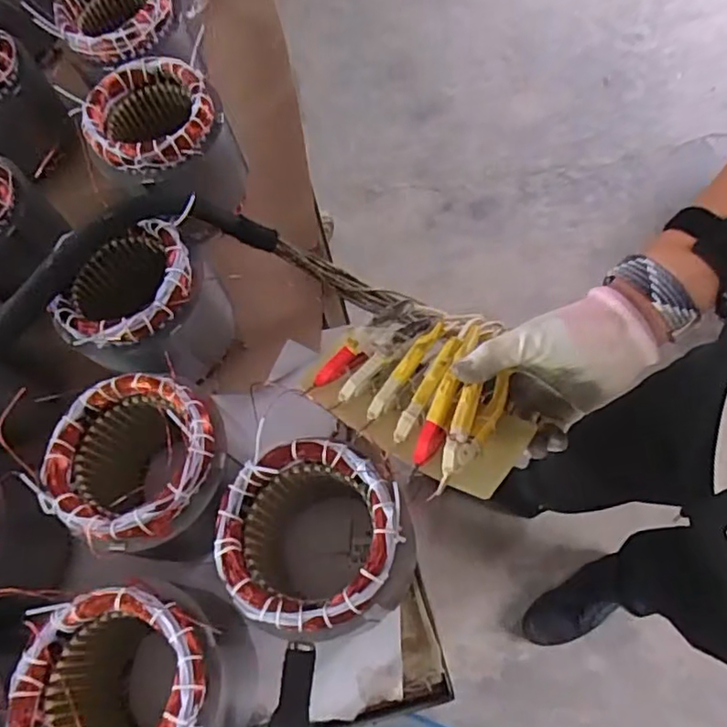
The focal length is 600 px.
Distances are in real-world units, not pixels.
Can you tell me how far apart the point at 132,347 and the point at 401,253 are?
134.2 cm

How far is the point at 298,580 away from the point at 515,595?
928 millimetres

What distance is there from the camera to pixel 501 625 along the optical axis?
132.1 cm

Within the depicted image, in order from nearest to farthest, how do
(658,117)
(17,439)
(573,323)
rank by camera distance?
(573,323) < (17,439) < (658,117)

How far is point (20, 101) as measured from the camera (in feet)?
2.542

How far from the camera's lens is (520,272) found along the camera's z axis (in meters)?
1.760

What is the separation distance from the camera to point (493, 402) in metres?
0.454

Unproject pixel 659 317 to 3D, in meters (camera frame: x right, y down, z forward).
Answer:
(0.209, -0.033, 0.423)

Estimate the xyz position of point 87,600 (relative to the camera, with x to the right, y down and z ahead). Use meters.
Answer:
(-0.209, 0.179, 0.453)

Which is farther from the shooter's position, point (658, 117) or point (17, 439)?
point (658, 117)

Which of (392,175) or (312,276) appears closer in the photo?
(312,276)

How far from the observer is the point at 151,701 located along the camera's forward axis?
0.567 metres

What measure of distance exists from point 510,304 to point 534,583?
778mm

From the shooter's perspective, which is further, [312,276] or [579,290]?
[579,290]

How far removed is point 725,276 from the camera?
413 mm

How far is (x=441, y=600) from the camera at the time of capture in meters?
1.379

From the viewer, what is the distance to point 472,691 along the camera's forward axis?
49.26 inches

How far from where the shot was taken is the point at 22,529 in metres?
0.563

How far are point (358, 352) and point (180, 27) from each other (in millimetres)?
568

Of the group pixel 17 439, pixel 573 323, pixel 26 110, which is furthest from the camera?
pixel 26 110

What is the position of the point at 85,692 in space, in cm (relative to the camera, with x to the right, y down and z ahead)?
(-25.4, 30.1, 54.6)

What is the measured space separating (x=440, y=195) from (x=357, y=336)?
60.39 inches

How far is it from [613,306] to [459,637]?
111.1 centimetres
